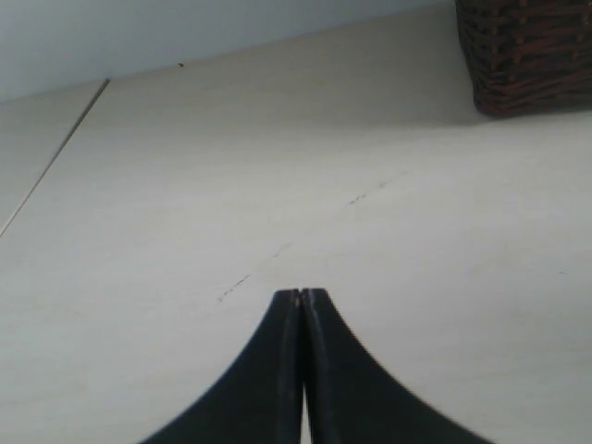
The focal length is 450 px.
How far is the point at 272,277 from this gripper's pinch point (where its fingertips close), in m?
0.22

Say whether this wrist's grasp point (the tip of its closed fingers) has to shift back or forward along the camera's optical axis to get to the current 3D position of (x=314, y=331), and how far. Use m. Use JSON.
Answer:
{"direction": "back", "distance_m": 0.027}

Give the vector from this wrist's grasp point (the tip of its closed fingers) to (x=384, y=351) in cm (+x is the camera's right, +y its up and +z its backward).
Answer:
(5.2, -5.7, -15.3)

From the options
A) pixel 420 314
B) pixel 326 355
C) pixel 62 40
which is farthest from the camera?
pixel 62 40

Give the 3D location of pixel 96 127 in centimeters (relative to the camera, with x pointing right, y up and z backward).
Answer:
(-25.6, 9.6, -59.5)

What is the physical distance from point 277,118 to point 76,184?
23.0cm

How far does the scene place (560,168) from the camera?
34.2cm

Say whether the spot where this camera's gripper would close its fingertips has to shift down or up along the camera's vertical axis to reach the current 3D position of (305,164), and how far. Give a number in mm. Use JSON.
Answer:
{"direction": "up", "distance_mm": 67}

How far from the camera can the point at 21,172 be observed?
553 mm

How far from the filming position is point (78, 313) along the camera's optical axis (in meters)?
0.36

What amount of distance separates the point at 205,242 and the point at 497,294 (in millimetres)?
223

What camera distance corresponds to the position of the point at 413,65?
1.672ft

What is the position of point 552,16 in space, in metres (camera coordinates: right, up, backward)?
(0.185, 0.133, -0.329)

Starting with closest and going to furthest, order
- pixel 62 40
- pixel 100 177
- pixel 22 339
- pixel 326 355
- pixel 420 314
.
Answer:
pixel 326 355 → pixel 420 314 → pixel 22 339 → pixel 100 177 → pixel 62 40

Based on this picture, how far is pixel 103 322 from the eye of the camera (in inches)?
13.57

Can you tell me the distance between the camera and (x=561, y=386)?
23.5cm

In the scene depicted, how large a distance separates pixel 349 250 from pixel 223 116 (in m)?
0.27

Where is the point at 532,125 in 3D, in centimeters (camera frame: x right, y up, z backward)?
(19.9, 6.4, -38.5)

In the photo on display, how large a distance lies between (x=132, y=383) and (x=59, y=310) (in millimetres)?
109

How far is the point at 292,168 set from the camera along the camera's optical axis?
16.79 inches

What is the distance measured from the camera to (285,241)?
359 millimetres

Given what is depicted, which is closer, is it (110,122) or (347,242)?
(347,242)

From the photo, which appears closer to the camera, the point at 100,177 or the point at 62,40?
the point at 100,177

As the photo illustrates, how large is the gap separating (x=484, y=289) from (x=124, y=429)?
0.775 ft

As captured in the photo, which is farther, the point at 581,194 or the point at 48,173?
the point at 48,173

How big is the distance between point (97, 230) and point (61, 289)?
0.07 m

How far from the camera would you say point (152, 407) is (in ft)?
0.93
